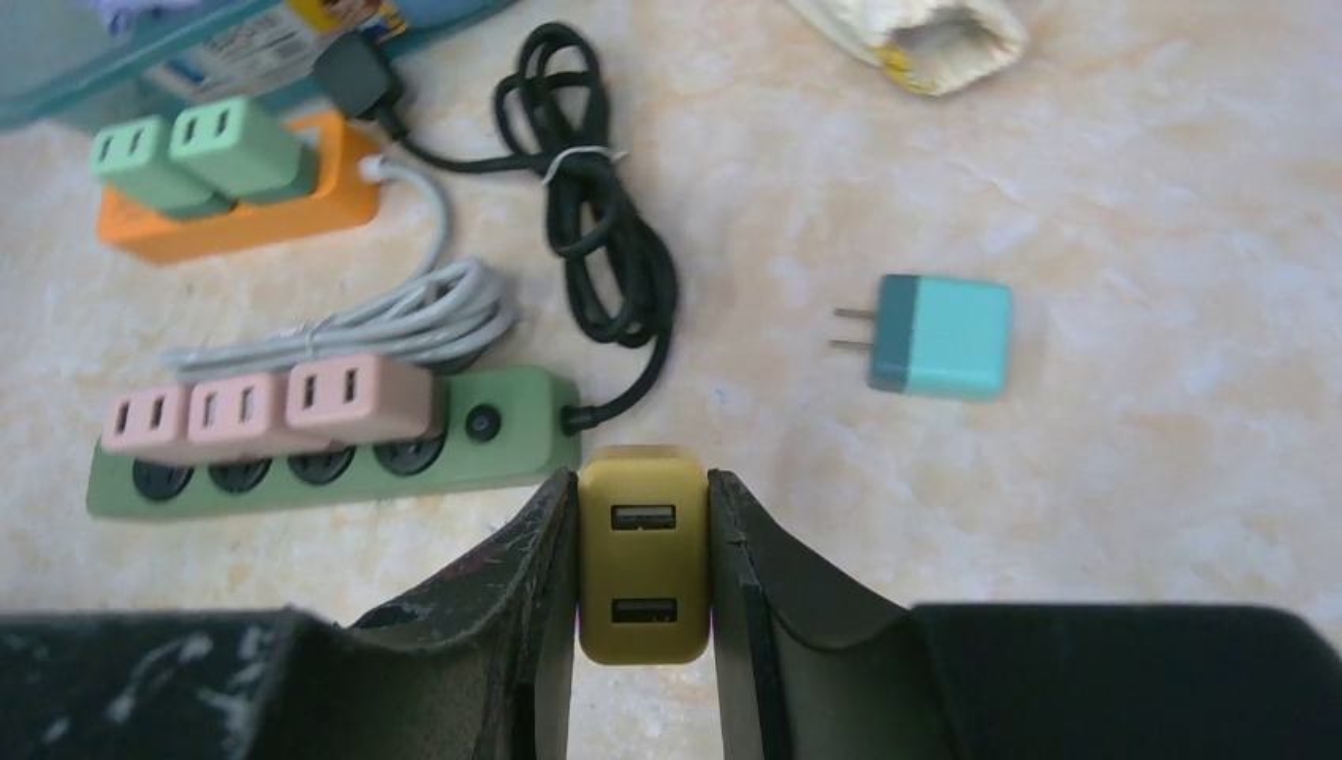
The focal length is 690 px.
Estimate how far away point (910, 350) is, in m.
0.244
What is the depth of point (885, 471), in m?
0.263
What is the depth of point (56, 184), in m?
0.439
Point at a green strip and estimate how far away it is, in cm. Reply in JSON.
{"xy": [334, 455], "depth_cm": 29.4}
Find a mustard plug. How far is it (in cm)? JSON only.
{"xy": [641, 580], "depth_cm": 12.9}
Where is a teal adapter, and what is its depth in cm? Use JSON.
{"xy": [932, 338], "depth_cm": 24.3}
